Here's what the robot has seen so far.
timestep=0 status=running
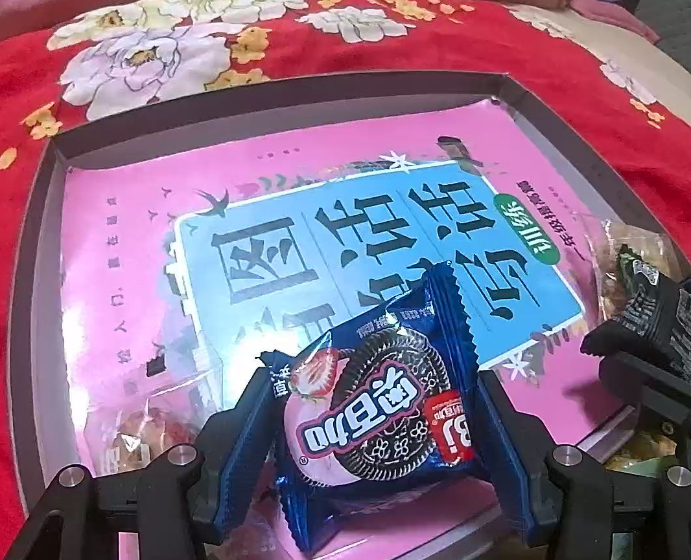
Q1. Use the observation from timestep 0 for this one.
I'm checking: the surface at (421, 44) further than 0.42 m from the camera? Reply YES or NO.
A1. NO

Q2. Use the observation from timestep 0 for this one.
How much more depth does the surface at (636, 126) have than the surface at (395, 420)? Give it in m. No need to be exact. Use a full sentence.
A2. Along the optical axis, the surface at (636, 126) is offset behind the surface at (395, 420) by 0.19 m.

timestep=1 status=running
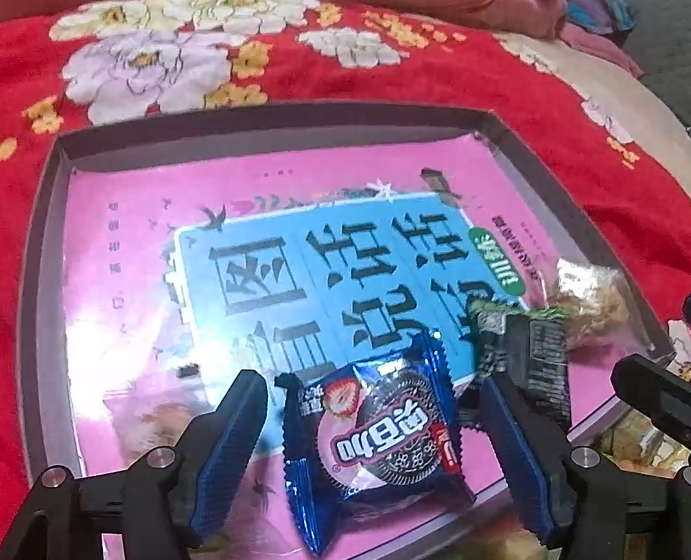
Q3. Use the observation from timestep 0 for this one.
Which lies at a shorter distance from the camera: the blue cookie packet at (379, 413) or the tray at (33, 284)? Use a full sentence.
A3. Of the blue cookie packet at (379, 413) and the tray at (33, 284), nearest the camera position is the blue cookie packet.

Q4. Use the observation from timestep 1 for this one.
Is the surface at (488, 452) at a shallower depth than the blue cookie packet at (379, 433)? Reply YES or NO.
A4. NO

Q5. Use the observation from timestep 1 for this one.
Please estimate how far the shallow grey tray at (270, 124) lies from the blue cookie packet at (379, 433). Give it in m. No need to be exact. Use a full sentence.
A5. The distance separating the shallow grey tray at (270, 124) and the blue cookie packet at (379, 433) is roughly 0.18 m.

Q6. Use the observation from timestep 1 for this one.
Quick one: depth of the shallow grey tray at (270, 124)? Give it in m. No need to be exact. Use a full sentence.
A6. The shallow grey tray at (270, 124) lies at roughly 0.23 m from the camera.

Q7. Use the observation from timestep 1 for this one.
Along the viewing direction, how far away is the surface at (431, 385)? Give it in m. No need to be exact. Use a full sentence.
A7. By my estimate, the surface at (431, 385) is 0.14 m from the camera.

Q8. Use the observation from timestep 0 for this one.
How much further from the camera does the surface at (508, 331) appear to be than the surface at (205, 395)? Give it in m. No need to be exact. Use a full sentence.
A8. From the camera, the surface at (508, 331) is more distant than the surface at (205, 395) by 0.03 m.

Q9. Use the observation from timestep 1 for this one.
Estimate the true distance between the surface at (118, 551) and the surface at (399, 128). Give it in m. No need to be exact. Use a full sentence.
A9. The real-world distance between the surface at (118, 551) and the surface at (399, 128) is approximately 0.28 m.

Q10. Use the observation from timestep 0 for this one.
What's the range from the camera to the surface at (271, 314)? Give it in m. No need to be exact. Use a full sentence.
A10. The surface at (271, 314) sits 0.15 m from the camera.

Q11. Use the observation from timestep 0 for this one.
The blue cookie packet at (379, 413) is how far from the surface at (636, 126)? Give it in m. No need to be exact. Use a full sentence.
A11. The direct distance between the surface at (636, 126) and the blue cookie packet at (379, 413) works out to 0.38 m.

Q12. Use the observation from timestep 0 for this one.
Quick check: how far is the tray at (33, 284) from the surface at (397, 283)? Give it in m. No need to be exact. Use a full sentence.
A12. The estimated distance from the surface at (397, 283) to the tray at (33, 284) is 0.15 m.

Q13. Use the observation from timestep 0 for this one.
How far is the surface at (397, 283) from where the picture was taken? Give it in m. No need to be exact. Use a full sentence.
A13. The surface at (397, 283) appears at a camera distance of 0.17 m.

